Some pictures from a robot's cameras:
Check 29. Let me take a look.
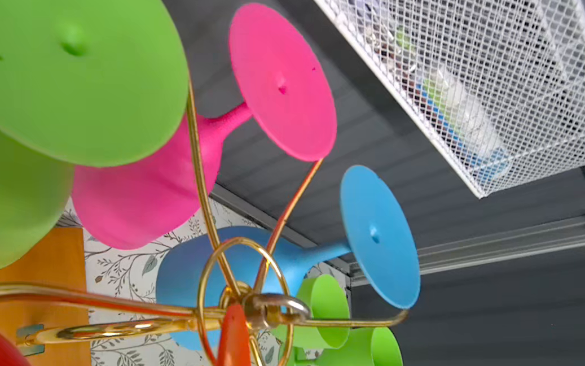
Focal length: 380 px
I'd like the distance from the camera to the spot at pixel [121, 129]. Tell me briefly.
Approximately 100 millimeters.
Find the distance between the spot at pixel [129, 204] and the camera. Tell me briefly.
Roughly 217 millimeters from the viewpoint.
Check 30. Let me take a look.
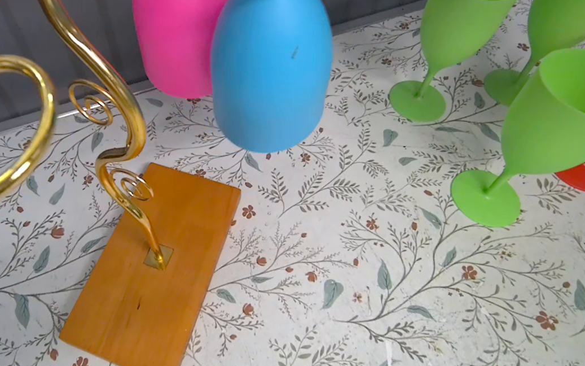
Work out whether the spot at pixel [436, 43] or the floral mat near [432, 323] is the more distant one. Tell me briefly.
The spot at pixel [436, 43] is the farther one.
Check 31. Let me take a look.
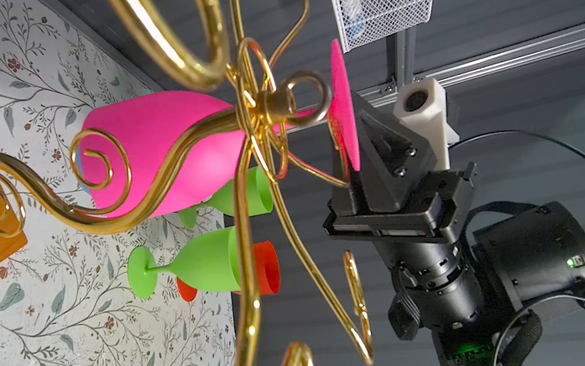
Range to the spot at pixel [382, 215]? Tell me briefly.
Looks like 283 millimeters.
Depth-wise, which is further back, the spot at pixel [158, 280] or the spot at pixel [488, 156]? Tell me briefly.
I'd go with the spot at pixel [488, 156].
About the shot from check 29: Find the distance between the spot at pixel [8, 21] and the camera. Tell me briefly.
It's 85 millimeters away.
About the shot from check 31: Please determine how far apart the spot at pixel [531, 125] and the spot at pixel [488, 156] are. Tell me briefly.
About 93 millimeters apart.
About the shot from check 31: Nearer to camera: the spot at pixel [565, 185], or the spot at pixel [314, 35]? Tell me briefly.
Pretty sure it's the spot at pixel [314, 35].
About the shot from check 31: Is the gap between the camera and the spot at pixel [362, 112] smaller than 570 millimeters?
yes
